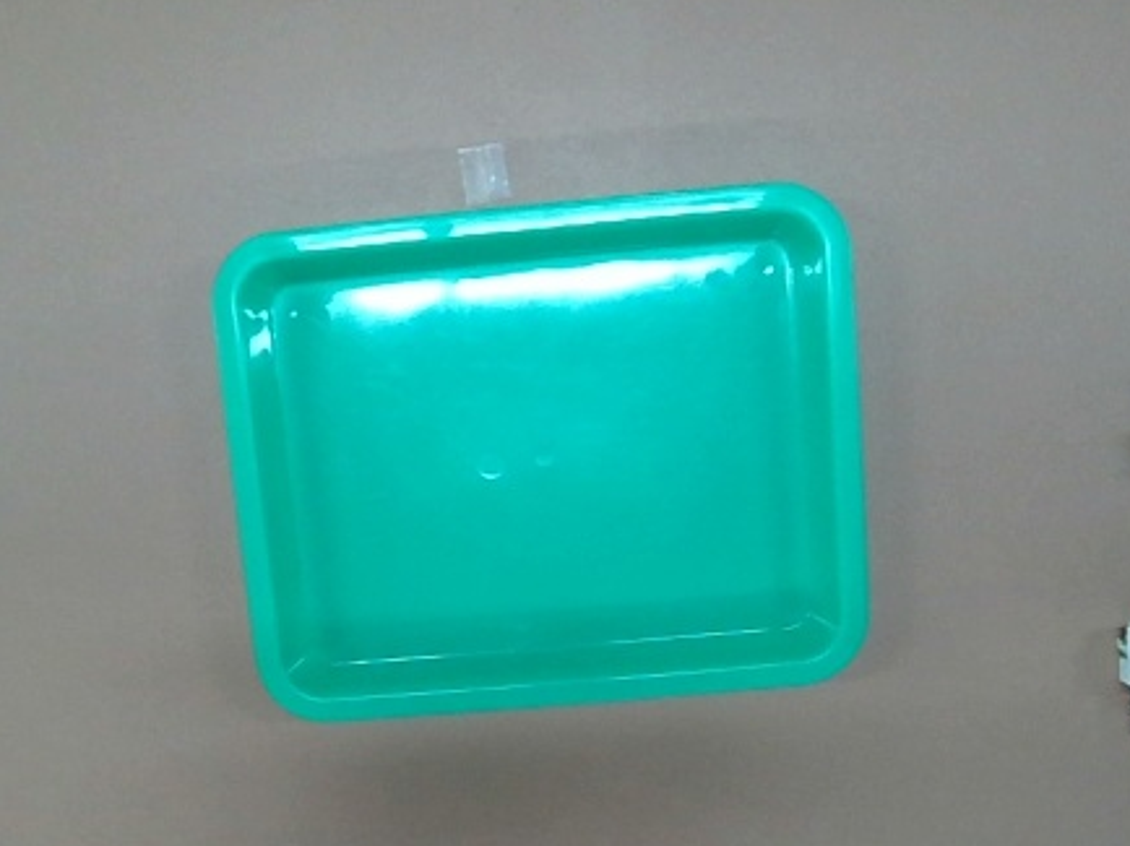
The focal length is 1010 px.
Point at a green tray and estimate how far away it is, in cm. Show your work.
Location: (545, 441)
Endpoints: (235, 481), (860, 427)
Apparent size = sqrt((860 - 235)^2 + (481 - 427)^2) = 627 px
True size: about 33.2 cm
Depth = focal length * true size / apparent size = 1010 * 33.2 / 627 = 53.5 cm
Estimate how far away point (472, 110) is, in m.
0.54
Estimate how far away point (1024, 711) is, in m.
0.58
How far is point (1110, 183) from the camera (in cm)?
53.5
